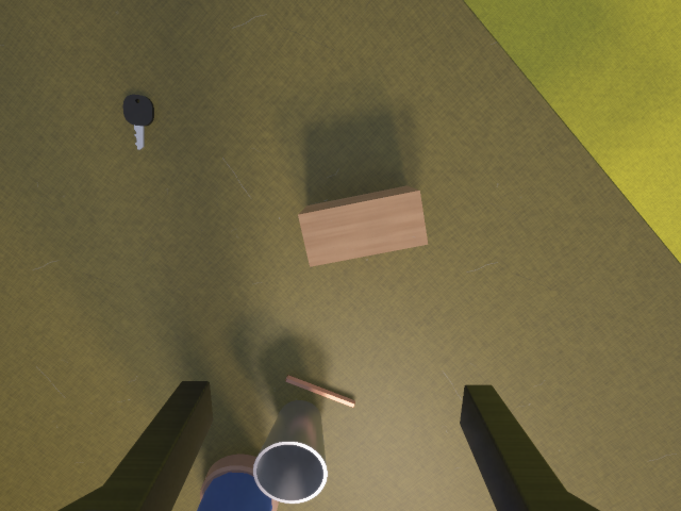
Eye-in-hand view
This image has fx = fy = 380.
The cup seen at column 293, row 463 sits deeper in the scene than the block seen at column 363, row 226, by 9.0 centimetres.
The spot at pixel column 663, row 40 sits deeper in the scene than the spot at pixel column 137, row 339, by 47.3 centimetres.
The spot at pixel column 679, row 61 sits deeper in the scene than the spot at pixel column 441, row 12, by 56.1 centimetres.
The spot at pixel column 492, row 3 sits deeper in the scene than the spot at pixel column 426, row 182, by 50.6 centimetres.
The z-distance from the camera to the key seen at column 138, row 115 is 34.5 centimetres.
The spot at pixel column 436, row 169 has a depth from the camera of 35.5 centimetres.
